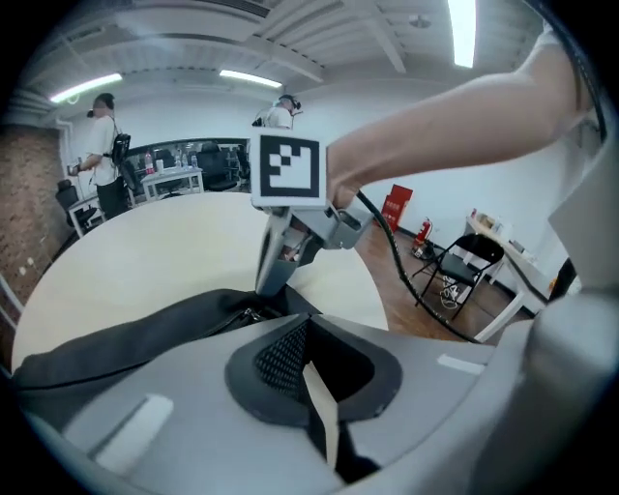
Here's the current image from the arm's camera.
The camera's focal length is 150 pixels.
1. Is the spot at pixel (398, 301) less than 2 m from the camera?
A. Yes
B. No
A
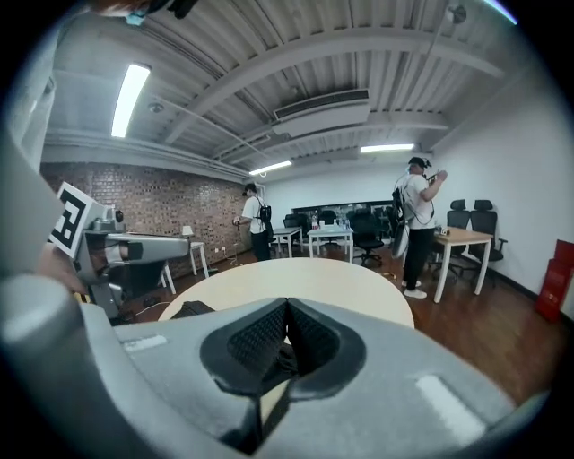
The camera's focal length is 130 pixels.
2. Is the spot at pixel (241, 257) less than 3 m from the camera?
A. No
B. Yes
A
